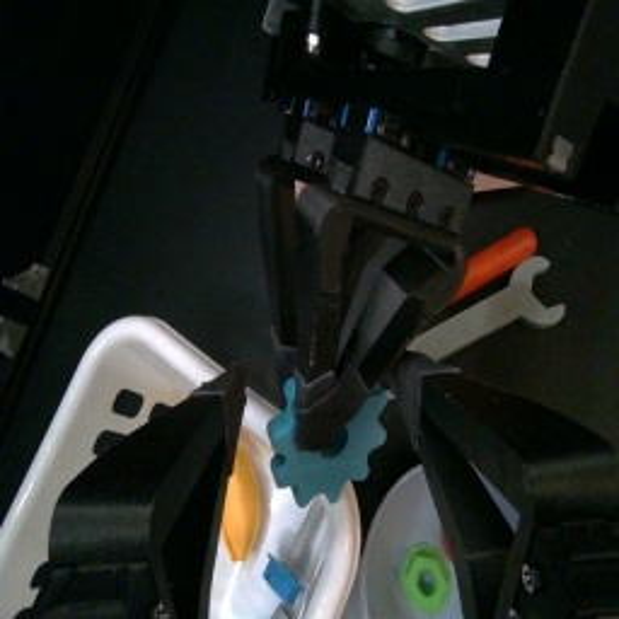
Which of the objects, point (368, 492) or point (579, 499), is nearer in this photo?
point (579, 499)

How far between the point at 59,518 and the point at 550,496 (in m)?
0.092

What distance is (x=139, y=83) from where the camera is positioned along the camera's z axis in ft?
1.453

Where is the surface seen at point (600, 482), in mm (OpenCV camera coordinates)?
(55, 24, 72)

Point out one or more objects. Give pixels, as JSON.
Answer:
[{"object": "orange spanner", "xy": [496, 255]}]

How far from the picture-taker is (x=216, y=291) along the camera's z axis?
0.363 meters

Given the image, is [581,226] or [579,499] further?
[581,226]

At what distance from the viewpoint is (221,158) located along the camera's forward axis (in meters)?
0.395

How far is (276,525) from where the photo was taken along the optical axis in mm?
302

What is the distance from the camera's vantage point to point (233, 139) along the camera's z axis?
1.302ft

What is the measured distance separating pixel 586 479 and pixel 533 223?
0.287 metres

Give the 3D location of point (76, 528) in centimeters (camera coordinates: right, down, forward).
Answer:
(-4.3, 3.0, 6.9)

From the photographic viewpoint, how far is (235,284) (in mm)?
360

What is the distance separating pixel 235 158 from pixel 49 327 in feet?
0.782

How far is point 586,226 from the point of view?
11.99 inches

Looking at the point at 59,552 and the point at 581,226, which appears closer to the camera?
the point at 59,552

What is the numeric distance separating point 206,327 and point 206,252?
0.191ft

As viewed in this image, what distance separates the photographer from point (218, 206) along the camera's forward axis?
1.255ft
